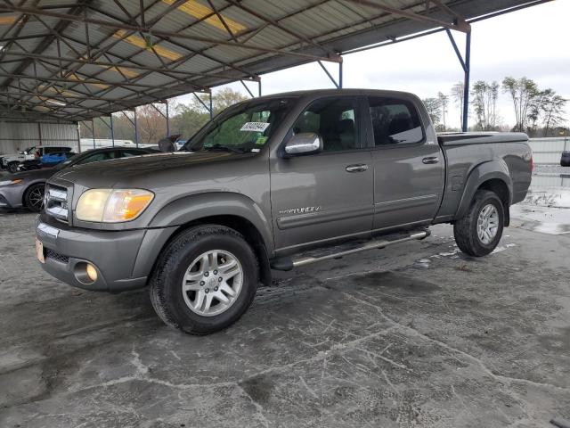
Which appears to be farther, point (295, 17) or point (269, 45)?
point (269, 45)

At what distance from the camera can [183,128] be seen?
54156 millimetres

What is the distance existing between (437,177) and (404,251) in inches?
58.2

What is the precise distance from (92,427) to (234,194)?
5.58 ft

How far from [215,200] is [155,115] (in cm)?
6495

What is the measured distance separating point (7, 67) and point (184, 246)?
77.8ft

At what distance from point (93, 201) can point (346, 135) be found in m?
2.21

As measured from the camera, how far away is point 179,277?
297 centimetres

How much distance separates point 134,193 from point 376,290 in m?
2.45

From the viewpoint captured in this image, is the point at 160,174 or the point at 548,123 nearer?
the point at 160,174

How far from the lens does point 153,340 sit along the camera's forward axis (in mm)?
3156

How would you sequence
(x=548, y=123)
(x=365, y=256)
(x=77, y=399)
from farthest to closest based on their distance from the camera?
(x=548, y=123) → (x=365, y=256) → (x=77, y=399)

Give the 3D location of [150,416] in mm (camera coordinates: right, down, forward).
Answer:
(-715, 1074, 2246)

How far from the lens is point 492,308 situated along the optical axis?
12.1 ft

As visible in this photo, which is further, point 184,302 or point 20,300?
point 20,300

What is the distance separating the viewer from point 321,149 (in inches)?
136

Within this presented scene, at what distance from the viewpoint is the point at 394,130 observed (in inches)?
167

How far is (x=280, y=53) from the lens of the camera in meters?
12.8

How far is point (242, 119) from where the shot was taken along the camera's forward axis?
4.01m

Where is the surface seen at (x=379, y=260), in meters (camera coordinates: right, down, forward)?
(1.16, 0.57, 5.18)

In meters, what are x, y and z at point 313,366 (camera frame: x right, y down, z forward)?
(0.18, 0.98, 2.71)

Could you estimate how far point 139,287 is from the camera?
9.66 ft

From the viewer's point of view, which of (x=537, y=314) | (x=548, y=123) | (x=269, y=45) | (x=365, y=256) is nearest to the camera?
(x=537, y=314)
